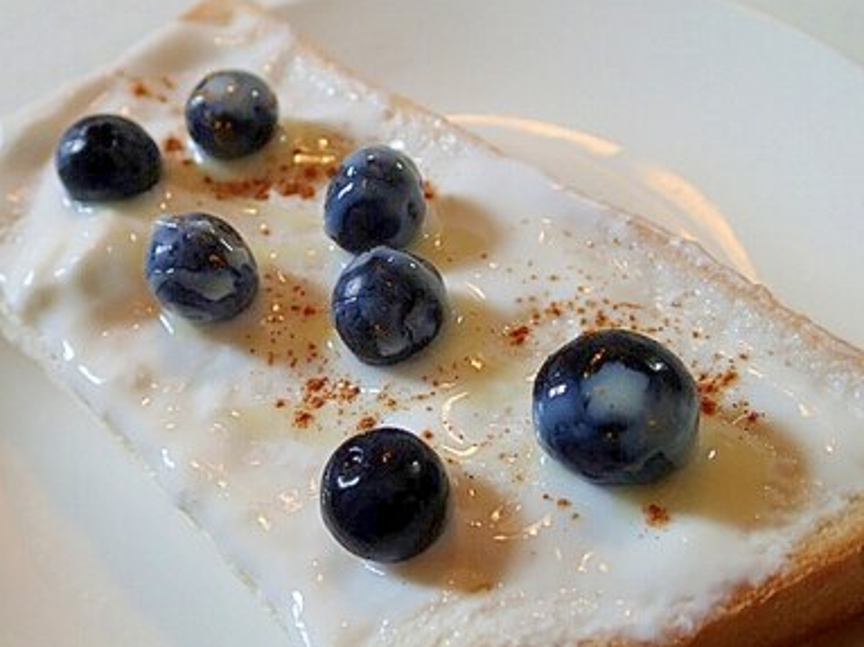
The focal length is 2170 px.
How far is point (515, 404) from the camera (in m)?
0.24
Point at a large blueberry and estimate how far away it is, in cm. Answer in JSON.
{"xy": [616, 409], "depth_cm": 21.7}
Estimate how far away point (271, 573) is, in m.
0.23
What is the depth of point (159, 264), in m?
0.25
